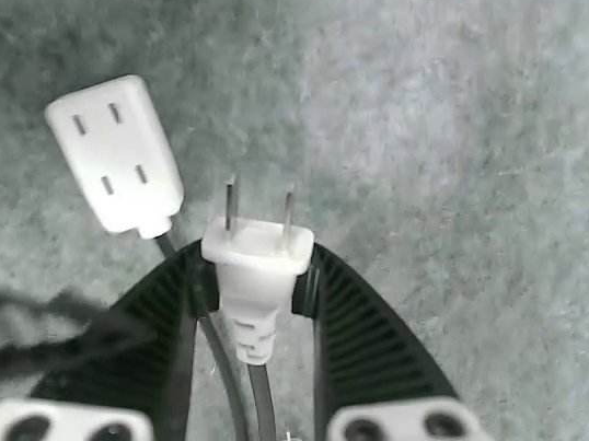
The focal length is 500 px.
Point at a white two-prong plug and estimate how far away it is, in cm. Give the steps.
Location: (260, 257)
Endpoints: (202, 249), (294, 287)
Size in pixels = √((294 − 202)² + (287 − 249)²) = 100 px
True size ≈ 2.4 cm
Depth = focal length × true size ÷ size in pixels = 500 × 2.4 ÷ 100 = 12.0 cm
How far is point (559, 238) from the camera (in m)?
0.228
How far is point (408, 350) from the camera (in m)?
0.091
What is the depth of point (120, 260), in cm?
20.5
